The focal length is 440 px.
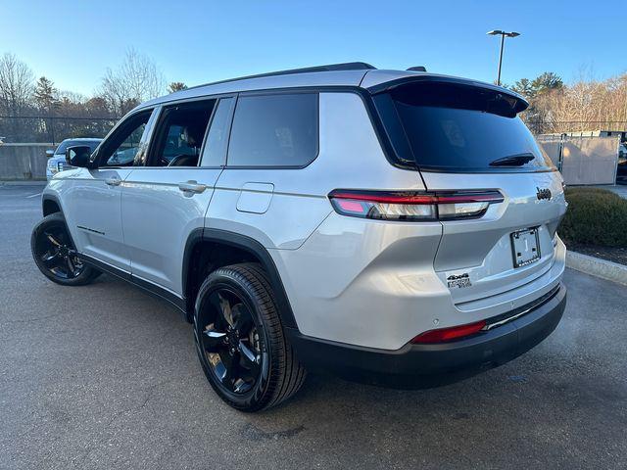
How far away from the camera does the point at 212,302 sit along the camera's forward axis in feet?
9.01

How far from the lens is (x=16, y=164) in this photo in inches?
811

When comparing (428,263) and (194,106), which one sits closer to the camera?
(428,263)

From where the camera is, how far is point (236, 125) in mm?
2771

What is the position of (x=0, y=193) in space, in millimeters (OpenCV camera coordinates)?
(-10784, -1435, 15320)

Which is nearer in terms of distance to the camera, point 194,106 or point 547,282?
point 547,282

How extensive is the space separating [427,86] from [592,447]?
2061mm

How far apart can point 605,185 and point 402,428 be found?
19.3m

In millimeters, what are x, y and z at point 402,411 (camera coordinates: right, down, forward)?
(530, 1056, 2656)

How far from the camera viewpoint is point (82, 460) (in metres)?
2.20

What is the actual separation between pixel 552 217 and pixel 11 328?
4.21 metres

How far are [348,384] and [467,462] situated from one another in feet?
3.01

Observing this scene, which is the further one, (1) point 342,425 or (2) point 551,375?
(2) point 551,375

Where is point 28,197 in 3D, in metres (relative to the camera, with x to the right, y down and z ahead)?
(-8.97, -1.19, 14.02)

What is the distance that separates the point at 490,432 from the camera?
2459 millimetres

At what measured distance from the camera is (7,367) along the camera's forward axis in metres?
3.10

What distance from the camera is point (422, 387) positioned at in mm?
2066

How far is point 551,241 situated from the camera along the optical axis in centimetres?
267

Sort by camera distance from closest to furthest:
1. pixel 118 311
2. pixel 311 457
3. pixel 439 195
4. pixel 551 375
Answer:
pixel 439 195, pixel 311 457, pixel 551 375, pixel 118 311

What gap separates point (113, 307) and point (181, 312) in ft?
4.93

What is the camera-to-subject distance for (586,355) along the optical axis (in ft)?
11.0

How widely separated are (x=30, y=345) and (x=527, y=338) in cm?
351

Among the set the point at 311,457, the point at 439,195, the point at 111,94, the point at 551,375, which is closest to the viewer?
the point at 439,195
